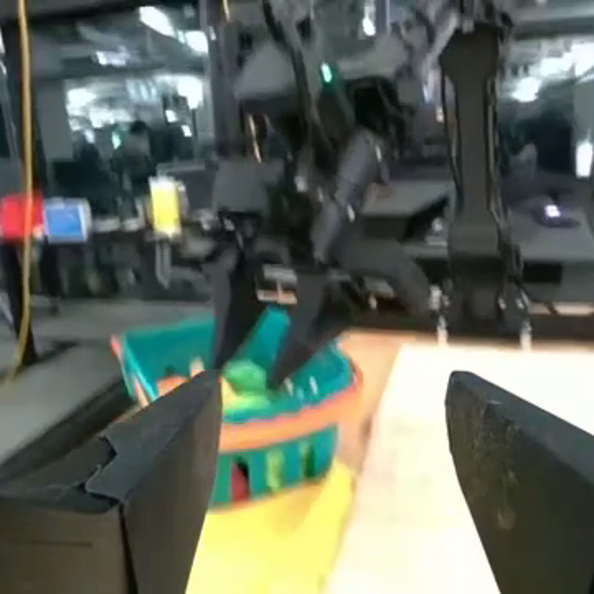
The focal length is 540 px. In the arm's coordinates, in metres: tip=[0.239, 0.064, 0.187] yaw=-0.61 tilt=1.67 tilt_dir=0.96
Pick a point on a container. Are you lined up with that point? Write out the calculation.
Container: pixel (249, 439)
Going straight down, the gripper lands: below the picture
Error right in the picture ≈ -0.042 m
Error up in the picture ≈ 0.235 m
Picture right, in the arm's axes = (cos(yaw), sin(yaw)) = (cos(-0.61), sin(-0.61)) = (0.820, -0.573)
Picture up, in the arm's axes = (-sin(yaw), cos(yaw)) = (0.573, 0.820)
Move = error right × picture right + error up × picture up = -0.042 × (0.820, -0.573) + 0.235 × (0.573, 0.820) = (0.100, 0.217) m
Target = tip + move = (0.239, 0.064) + (0.100, 0.217) = (0.339, 0.281) m
Length of the move = √(0.100² + 0.217²) = 0.239 m
Lined up (within 0.02 m)? 0.239 ≥ 0.02, so no
